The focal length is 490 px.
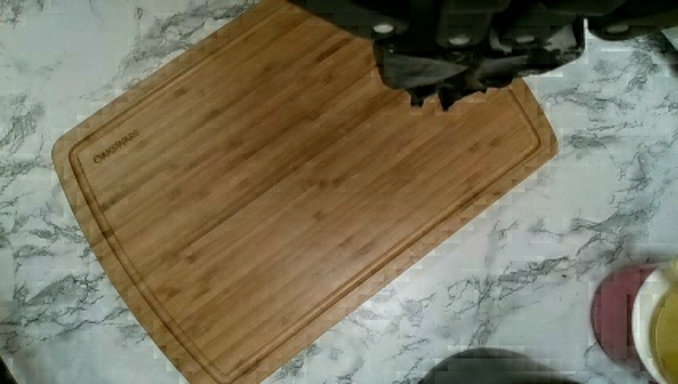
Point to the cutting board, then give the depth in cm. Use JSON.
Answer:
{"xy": [304, 208], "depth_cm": 45.6}

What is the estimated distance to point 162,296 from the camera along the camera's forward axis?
44.6cm

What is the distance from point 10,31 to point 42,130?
0.384 ft

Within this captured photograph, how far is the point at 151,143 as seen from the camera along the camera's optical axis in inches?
18.49

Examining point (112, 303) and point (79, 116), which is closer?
point (112, 303)

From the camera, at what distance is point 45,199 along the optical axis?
0.474 meters

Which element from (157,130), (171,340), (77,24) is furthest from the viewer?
(77,24)

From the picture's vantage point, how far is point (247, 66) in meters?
0.481

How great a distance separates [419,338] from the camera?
0.455 metres

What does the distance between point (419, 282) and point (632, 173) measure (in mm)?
235

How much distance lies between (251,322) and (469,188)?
234 mm

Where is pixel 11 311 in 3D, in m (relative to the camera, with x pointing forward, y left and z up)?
(0.456, 0.309, -0.115)

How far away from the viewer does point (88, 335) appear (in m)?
0.451

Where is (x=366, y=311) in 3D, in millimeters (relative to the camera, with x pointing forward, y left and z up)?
(456, -19, -115)

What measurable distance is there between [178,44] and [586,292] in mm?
468

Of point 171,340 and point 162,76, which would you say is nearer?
point 171,340

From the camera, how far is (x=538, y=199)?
0.476 m

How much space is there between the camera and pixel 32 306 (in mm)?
456
